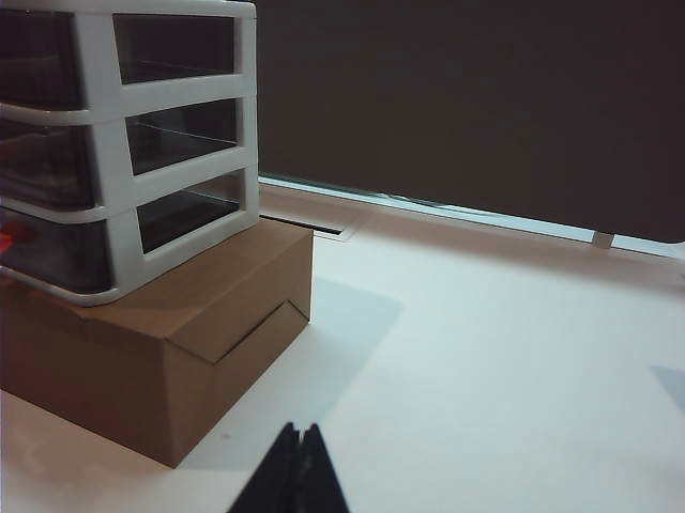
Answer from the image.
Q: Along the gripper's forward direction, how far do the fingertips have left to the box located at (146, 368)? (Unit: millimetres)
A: approx. 128 millimetres
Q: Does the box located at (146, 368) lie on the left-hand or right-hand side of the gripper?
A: left
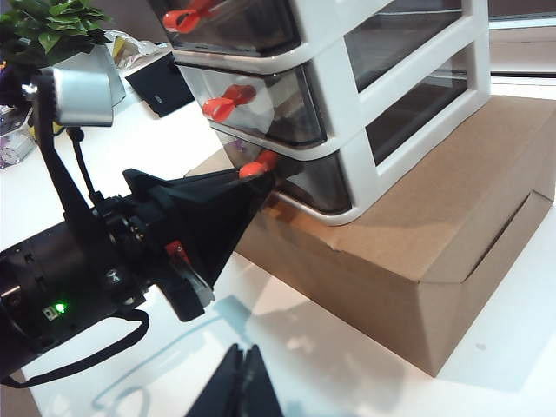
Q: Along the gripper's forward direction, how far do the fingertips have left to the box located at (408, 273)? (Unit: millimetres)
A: approx. 88 millimetres
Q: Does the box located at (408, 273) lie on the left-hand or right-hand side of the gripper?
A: right
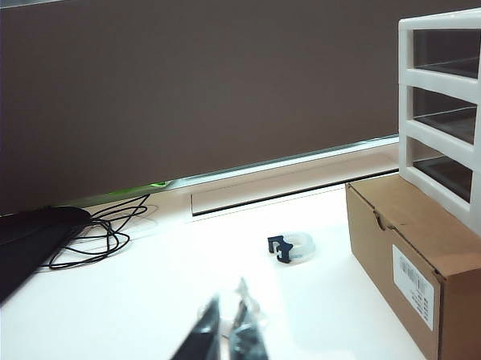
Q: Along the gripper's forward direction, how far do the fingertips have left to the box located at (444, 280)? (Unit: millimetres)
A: approx. 118 millimetres
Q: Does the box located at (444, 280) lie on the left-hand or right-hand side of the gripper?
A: right
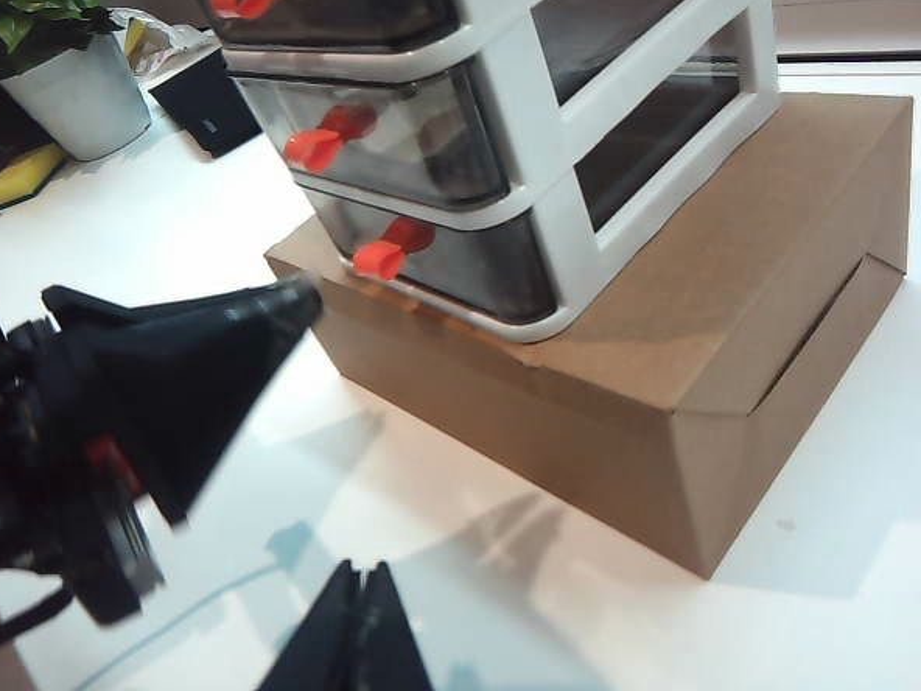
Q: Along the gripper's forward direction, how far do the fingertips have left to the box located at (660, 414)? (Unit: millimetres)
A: approx. 99 millimetres
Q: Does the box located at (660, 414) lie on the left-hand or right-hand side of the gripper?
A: right
